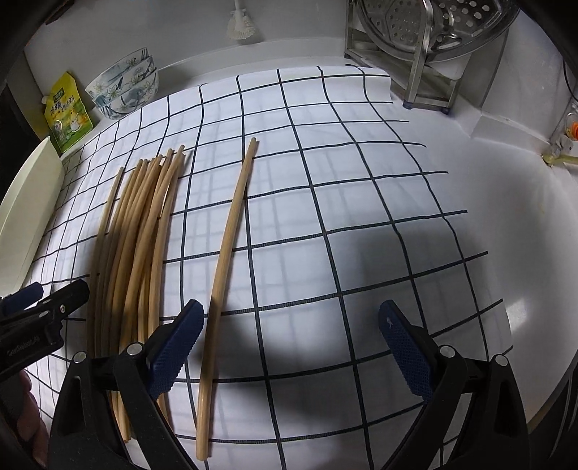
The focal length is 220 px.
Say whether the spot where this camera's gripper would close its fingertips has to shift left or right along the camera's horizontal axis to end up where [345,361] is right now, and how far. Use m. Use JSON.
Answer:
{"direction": "right", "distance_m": 0.028}

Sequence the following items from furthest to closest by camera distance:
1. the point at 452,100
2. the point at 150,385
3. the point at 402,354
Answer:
the point at 452,100 → the point at 402,354 → the point at 150,385

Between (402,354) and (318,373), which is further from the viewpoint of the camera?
(318,373)

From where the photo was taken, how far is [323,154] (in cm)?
16.6

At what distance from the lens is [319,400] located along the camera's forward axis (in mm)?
96

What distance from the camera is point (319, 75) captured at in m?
0.19

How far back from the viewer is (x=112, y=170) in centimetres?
18.9

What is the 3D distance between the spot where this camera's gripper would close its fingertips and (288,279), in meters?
0.02

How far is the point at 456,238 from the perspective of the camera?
0.418 ft

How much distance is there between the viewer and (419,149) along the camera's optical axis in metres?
0.17

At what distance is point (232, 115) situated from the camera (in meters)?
0.20

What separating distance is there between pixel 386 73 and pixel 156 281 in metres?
0.30

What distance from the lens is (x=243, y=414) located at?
93mm

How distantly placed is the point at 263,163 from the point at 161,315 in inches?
5.25

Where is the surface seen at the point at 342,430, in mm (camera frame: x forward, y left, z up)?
(86, -28, -98)

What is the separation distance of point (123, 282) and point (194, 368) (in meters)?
0.08

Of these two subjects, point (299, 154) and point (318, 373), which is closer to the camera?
point (318, 373)

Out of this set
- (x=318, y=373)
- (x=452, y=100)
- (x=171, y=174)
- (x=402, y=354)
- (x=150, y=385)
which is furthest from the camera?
(x=452, y=100)

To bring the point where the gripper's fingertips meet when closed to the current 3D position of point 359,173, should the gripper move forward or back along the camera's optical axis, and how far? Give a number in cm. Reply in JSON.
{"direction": "forward", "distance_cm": 2.6}

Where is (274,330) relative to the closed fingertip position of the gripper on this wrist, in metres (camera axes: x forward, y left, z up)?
(-0.015, 0.010, -0.009)

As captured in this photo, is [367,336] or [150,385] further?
[367,336]

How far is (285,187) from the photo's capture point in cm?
15.4

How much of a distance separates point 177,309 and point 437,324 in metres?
0.16

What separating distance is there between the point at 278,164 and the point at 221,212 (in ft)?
0.19

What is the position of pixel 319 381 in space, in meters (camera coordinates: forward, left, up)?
(0.100, -0.015, -0.070)

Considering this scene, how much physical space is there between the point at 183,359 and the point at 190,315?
22mm

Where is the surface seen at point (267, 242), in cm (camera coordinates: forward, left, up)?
(13.7, 1.4, 0.2)
